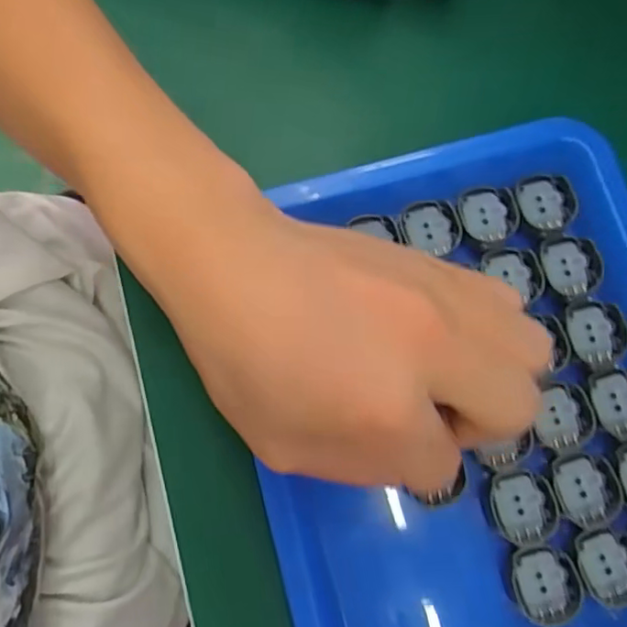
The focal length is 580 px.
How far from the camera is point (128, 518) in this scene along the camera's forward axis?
1.128 ft

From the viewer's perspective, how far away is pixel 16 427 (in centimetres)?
28.6

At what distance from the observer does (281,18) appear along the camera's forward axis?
0.295 meters

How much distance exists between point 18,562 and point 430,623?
189 mm

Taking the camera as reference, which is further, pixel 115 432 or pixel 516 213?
pixel 115 432

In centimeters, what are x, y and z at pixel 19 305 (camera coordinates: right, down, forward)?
(-17.4, -0.5, 34.1)

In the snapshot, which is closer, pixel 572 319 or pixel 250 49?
pixel 572 319

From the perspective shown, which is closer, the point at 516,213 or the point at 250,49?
the point at 516,213

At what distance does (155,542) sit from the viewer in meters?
0.367

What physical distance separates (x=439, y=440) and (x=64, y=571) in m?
0.256

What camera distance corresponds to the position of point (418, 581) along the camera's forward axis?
0.234 meters

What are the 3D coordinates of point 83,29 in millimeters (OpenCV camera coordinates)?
(-84, -103, 210)

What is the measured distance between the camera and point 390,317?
162 millimetres

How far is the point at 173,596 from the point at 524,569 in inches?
9.20

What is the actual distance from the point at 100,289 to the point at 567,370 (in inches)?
11.18

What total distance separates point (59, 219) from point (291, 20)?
0.219 meters

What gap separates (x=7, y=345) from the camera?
13.15 inches

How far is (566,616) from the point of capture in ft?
0.725

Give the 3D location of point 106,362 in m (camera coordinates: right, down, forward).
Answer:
(-0.127, 0.030, 0.355)

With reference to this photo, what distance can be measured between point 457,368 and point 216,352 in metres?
0.071

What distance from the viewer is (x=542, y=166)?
25.1 centimetres

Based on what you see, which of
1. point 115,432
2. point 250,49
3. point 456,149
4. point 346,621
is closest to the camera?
point 346,621

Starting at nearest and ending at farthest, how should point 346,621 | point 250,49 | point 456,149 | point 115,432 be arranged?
point 346,621
point 456,149
point 250,49
point 115,432
